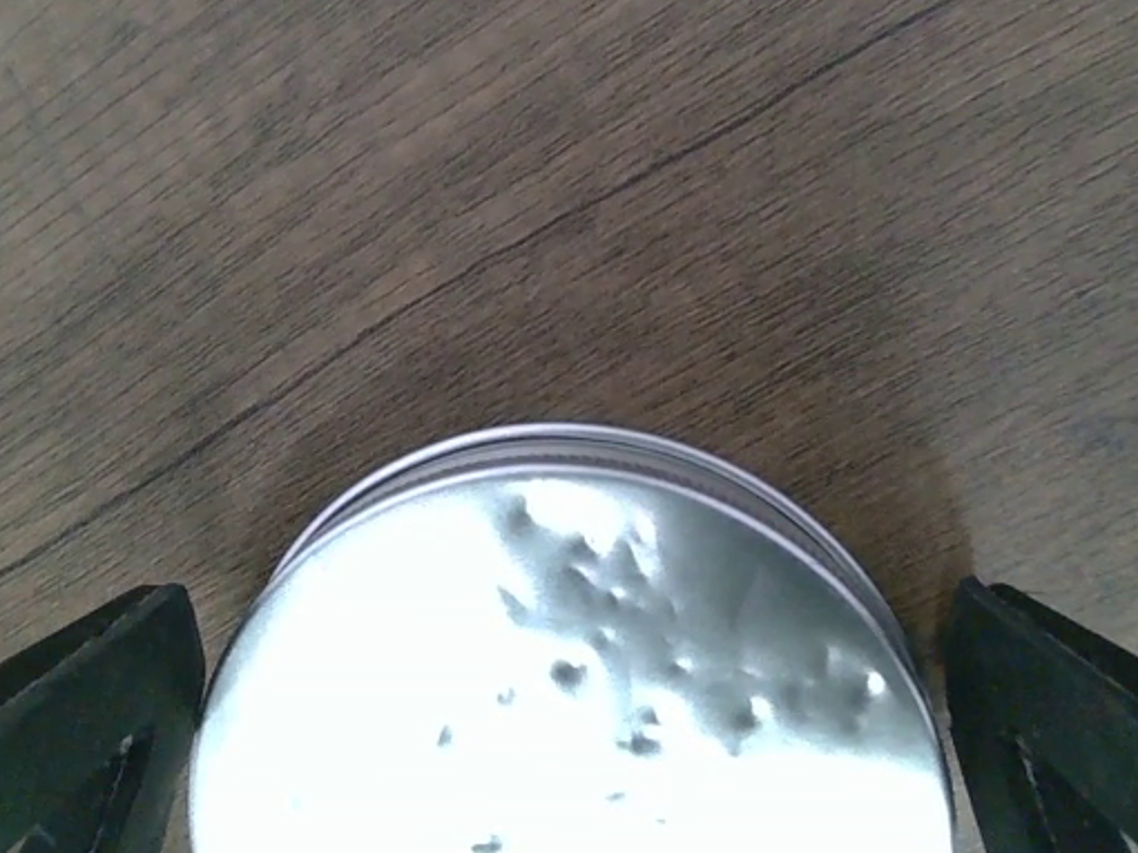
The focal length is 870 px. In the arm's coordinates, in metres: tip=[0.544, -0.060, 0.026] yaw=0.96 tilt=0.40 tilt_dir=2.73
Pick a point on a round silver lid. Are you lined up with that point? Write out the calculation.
Round silver lid: at (532, 662)
Going straight down, the gripper lands at: (570, 640)
Gap right in the picture ~ -0.003 m
Gap up in the picture ~ 0.001 m
Picture right, in the arm's axes = (cos(yaw), sin(yaw)) = (cos(0.96), sin(0.96)) = (0.574, 0.819)
Picture up, in the arm's axes = (-sin(yaw), cos(yaw)) = (-0.819, 0.574)
Move = gap right * picture right + gap up * picture up = -0.003 * (0.574, 0.819) + 0.001 * (-0.819, 0.574) = (-0.003, -0.002) m
Target = tip + move = (0.544, -0.060) + (-0.003, -0.002) = (0.541, -0.062) m
Length of the move = sqrt((-0.003)**2 + (-0.002)**2) = 0.004 m
Lined up (within 0.02 m)? 0.004 < 0.02, so yes
